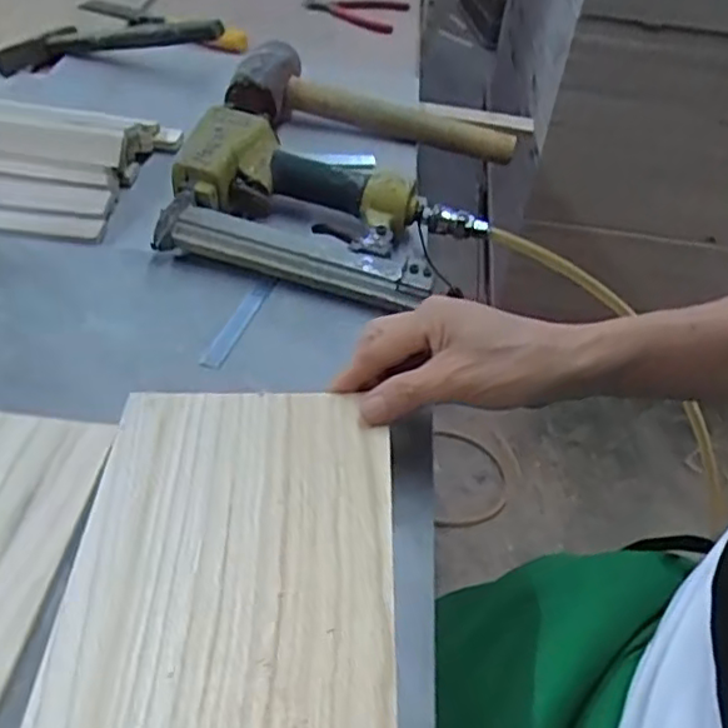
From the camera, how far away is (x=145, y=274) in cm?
54.6

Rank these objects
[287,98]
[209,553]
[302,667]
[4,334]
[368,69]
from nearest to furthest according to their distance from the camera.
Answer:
[302,667]
[209,553]
[4,334]
[287,98]
[368,69]

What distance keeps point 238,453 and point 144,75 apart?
0.56 metres

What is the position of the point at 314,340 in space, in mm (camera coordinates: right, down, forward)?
(-35, -16, 511)

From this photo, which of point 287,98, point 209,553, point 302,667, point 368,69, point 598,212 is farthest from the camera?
point 598,212

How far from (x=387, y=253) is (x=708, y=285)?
91.0 centimetres

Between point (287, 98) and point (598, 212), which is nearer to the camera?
point (287, 98)

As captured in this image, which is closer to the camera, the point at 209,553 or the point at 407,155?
the point at 209,553

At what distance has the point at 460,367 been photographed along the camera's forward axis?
0.38 m

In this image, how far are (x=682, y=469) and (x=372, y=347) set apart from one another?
117.9 cm

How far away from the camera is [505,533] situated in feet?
3.95

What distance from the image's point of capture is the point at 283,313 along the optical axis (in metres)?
0.52

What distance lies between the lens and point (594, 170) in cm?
116.9

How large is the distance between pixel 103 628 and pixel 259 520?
0.09m

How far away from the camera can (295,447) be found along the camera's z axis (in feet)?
1.29

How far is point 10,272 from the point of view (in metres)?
0.52

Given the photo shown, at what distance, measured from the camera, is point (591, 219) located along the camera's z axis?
1214mm

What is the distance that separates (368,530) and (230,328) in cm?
20.5

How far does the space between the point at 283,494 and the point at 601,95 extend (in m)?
0.96

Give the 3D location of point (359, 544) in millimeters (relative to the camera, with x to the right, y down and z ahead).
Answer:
(-2, 88, 352)

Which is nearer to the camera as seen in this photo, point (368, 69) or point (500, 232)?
point (500, 232)

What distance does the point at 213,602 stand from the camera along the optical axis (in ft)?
1.09

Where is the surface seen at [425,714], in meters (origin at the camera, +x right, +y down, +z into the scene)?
(0.028, 0.159, 0.330)
